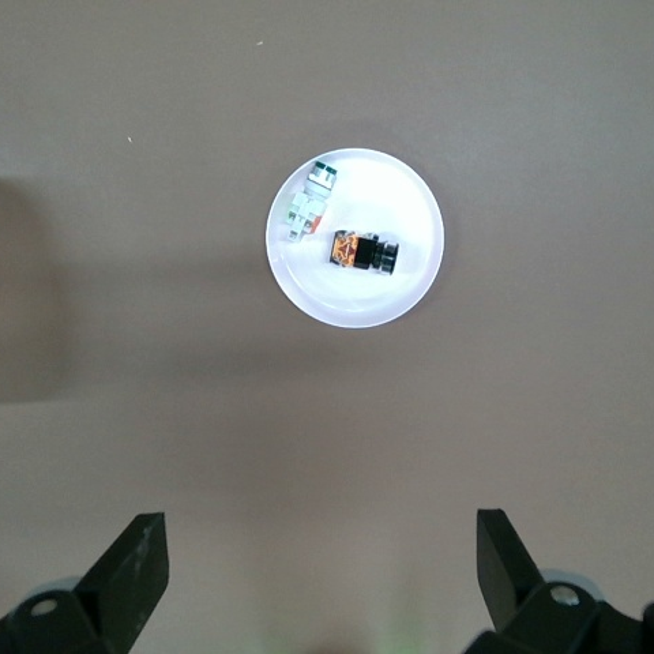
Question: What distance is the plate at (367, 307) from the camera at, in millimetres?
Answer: 573 millimetres

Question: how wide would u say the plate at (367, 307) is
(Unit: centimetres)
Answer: 18.6 centimetres

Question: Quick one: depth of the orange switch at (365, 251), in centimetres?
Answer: 53.6 centimetres

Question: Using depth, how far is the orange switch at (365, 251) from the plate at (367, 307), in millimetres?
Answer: 66 millimetres

